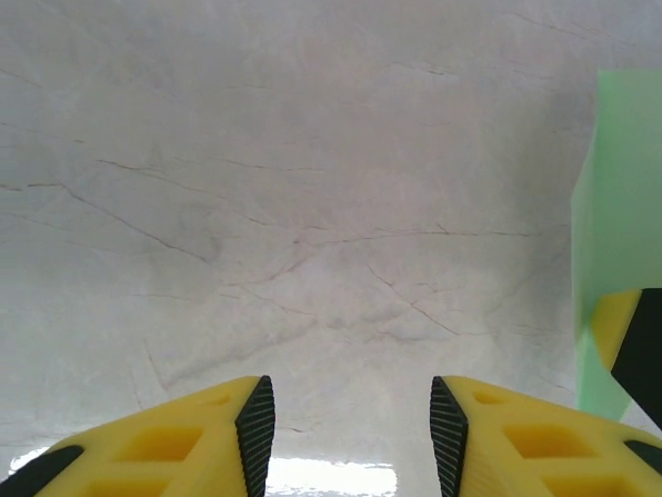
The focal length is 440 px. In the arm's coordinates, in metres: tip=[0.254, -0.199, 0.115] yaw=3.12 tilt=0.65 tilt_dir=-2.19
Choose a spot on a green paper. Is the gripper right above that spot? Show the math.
Green paper: at (641, 192)
Spot straight below the gripper: (258, 332)
Offset right in the image ≈ 0.181 m
Offset up in the image ≈ 0.064 m
Image right, in the arm's axes = (cos(yaw), sin(yaw)) = (cos(3.12), sin(3.12)) = (-1.000, 0.022)
Image up, in the arm's axes = (-sin(yaw), cos(yaw)) = (-0.022, -1.000)
Move = offset right × image right + offset up × image up = 0.181 × (-1.000, 0.022) + 0.064 × (-0.022, -1.000) = (-0.182, -0.060) m
New position = tip + move = (0.254, -0.199) + (-0.182, -0.060) = (0.072, -0.259) m
Length of the move = √((-0.182)² + (-0.060)²) = 0.192 m
Lined up (within 0.02 m)? 0.192 ≥ 0.02, so no
